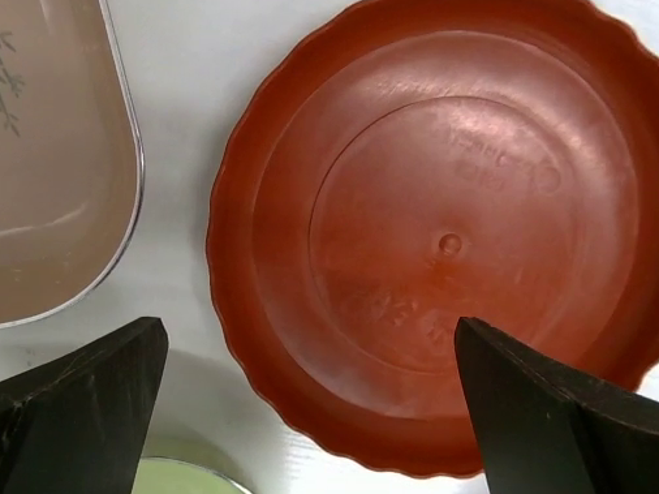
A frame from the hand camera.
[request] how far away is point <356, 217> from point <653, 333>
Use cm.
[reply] It's about 12.2 cm.
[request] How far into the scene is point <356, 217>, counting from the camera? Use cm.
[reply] Close to 18.4 cm.
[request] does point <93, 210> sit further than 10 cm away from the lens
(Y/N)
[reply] Y
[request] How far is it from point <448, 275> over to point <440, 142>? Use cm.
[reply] About 4.9 cm apart.
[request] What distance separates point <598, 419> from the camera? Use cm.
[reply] Close to 7.3 cm.
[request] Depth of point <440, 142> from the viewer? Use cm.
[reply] 18.2 cm from the camera.
